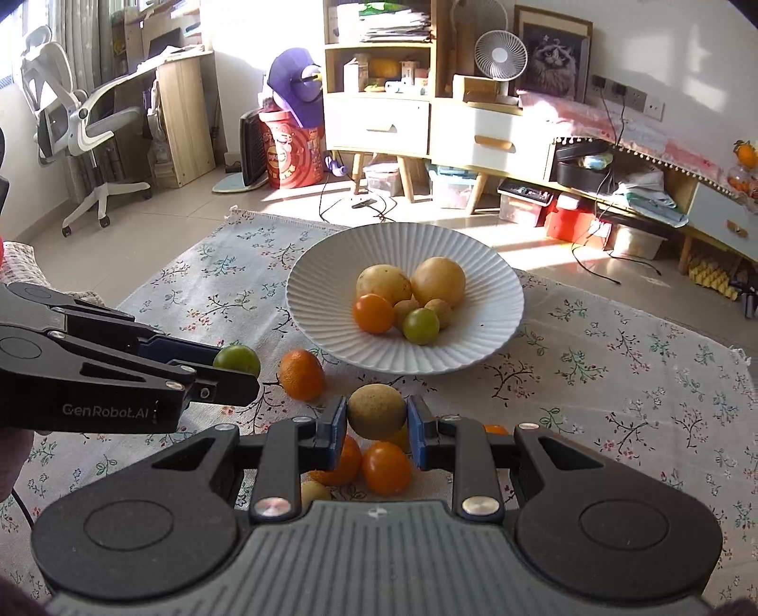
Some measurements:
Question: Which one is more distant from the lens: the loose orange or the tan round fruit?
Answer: the loose orange

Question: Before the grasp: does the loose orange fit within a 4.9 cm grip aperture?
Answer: yep

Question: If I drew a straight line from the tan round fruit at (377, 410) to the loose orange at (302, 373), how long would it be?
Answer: about 12.4 cm

